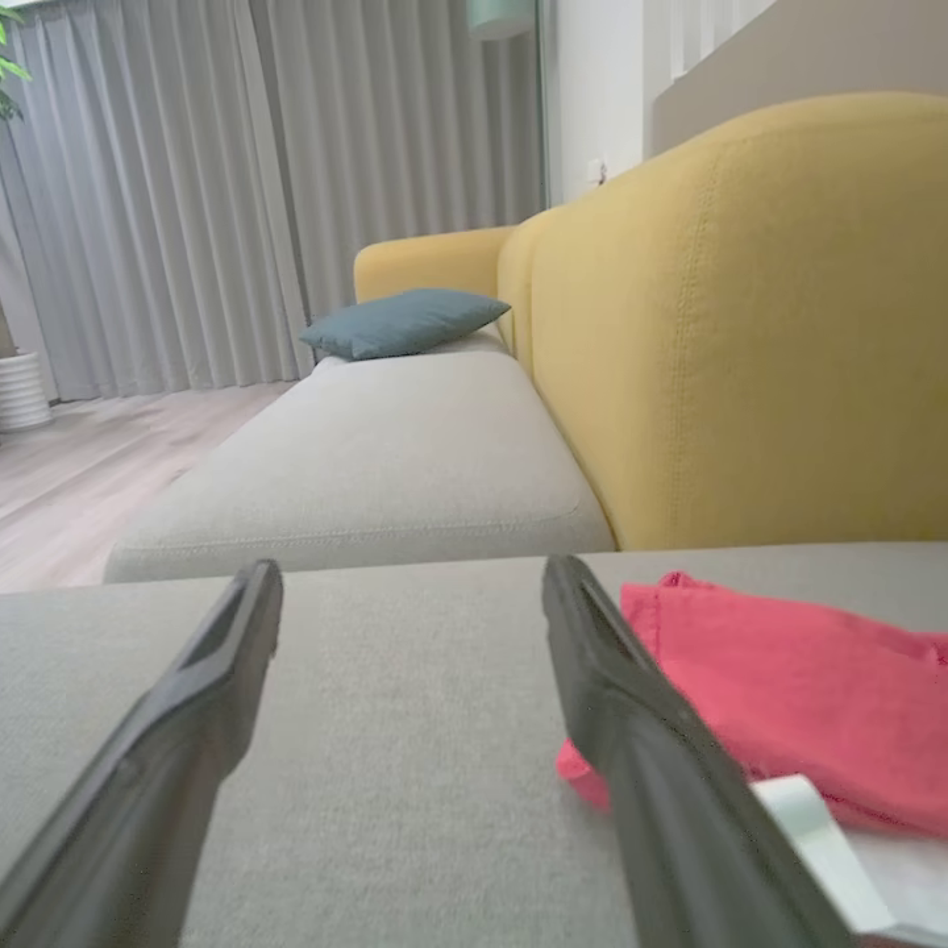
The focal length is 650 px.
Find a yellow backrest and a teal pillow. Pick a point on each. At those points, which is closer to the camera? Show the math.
Yellow backrest: at (791, 278), depth ≈ 48.6 cm
Teal pillow: at (387, 327), depth ≈ 171.6 cm
Comparison: 48.6 < 171.6
Closer to the camera: yellow backrest
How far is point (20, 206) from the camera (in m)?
3.603
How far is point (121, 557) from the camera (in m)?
0.705
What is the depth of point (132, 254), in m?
3.678
